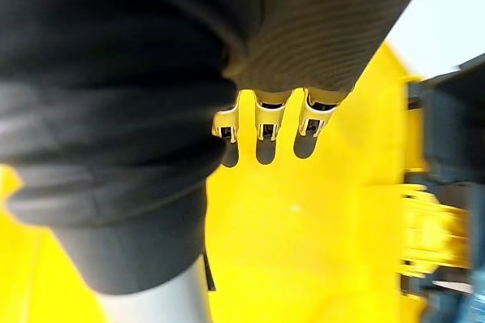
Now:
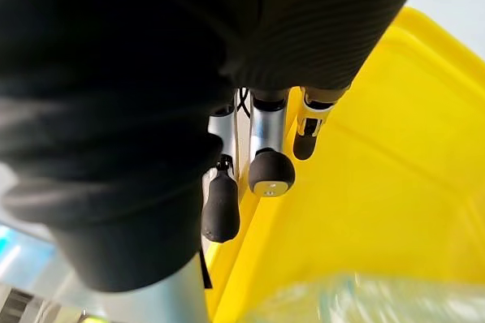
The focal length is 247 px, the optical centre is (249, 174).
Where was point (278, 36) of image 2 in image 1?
on the gripper
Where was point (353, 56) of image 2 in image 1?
on the gripper
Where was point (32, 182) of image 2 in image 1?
on the gripper
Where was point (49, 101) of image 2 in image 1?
on the gripper
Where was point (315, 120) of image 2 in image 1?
on the gripper
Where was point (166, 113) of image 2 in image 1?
on the gripper
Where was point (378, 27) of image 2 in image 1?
on the gripper
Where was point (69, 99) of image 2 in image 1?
on the gripper
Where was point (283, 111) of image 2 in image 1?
on the gripper
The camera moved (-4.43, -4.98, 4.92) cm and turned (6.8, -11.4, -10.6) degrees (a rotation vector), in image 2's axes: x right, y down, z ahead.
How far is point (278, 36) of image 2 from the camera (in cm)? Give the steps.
Same point in image 1: it moves with the camera, so can't triangulate
Estimated depth ≈ 5.7 cm
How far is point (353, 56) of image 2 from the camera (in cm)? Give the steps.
Same point in image 1: it moves with the camera, so can't triangulate
Estimated depth ≈ 6.9 cm
